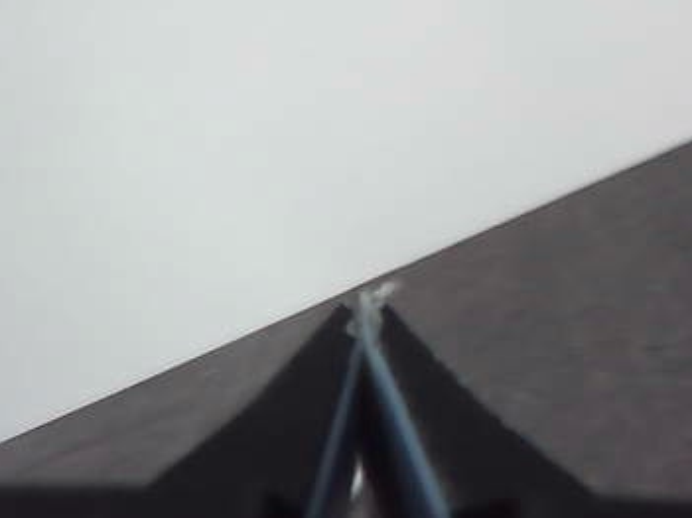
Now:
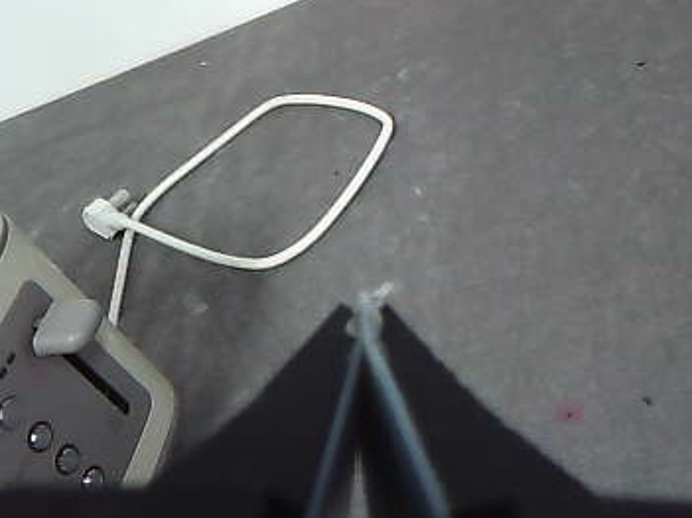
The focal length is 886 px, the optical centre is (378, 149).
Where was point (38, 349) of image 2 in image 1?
out of view
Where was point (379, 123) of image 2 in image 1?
hidden
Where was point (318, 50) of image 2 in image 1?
hidden
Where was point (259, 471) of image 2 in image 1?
on the gripper
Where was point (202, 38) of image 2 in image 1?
[206, 350]
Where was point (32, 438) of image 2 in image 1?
out of view
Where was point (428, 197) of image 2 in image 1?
hidden
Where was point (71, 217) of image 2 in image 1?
out of view
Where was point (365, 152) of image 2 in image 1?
hidden
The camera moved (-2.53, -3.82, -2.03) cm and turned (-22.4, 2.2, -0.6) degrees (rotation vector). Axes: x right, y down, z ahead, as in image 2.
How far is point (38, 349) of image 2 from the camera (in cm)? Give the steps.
Match in image 1: out of view, so can't triangulate
Depth by eye: about 41.1 cm
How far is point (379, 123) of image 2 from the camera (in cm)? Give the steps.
Match in image 1: hidden, so can't triangulate
Depth by eye: about 65.0 cm
